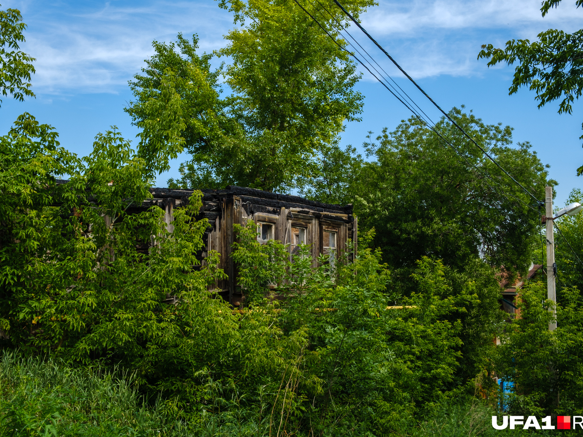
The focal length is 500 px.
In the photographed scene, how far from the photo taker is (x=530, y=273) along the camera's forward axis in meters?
36.8

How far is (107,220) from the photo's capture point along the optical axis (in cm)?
1188

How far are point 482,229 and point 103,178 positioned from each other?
21.1m

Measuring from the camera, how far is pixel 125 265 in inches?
357

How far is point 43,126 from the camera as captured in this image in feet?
30.7

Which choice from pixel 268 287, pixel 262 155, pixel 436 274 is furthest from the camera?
pixel 262 155

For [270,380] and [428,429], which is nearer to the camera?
[270,380]

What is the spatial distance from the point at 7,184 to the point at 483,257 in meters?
23.2

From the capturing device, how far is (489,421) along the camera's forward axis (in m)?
12.2

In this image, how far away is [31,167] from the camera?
27.5 feet

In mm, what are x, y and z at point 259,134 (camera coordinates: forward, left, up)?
(26575, 1689, 4449)

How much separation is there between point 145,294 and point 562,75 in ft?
36.3

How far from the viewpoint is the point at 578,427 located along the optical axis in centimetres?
1315

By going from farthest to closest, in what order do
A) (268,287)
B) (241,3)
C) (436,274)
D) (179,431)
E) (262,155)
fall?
1. (241,3)
2. (262,155)
3. (436,274)
4. (268,287)
5. (179,431)

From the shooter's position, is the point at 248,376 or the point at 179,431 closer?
the point at 179,431

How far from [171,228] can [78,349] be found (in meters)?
5.33

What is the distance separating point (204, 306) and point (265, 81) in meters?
18.2

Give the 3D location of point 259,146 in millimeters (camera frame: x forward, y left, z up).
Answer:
(23703, 1522, 3434)

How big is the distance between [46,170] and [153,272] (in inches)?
104

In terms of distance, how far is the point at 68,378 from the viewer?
23.0 ft

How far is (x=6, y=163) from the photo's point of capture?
28.8 feet

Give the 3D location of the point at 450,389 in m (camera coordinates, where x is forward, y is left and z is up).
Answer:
(16.58, -5.20, -5.63)
